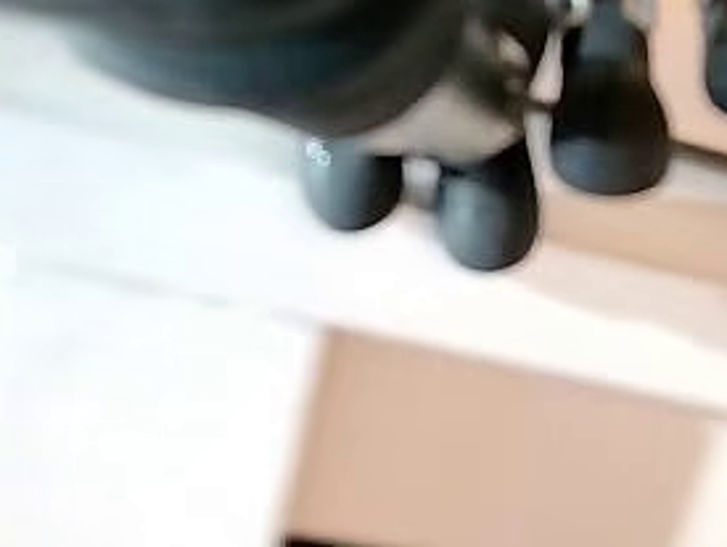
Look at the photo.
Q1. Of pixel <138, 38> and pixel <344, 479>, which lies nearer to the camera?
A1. Pixel <138, 38>

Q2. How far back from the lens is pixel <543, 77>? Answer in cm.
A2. 16 centimetres

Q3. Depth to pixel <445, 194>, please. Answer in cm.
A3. 16 centimetres

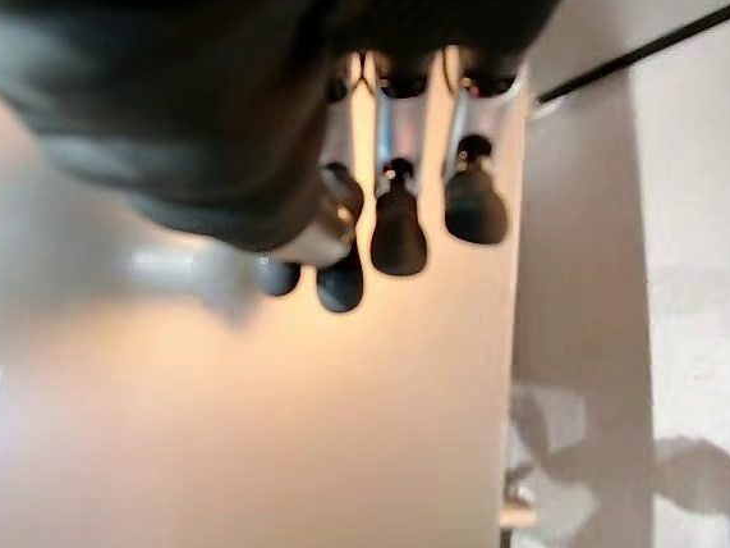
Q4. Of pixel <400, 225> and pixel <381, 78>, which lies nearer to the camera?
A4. Pixel <381, 78>

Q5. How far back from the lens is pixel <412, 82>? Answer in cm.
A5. 12 centimetres

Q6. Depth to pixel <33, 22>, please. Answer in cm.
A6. 4 centimetres

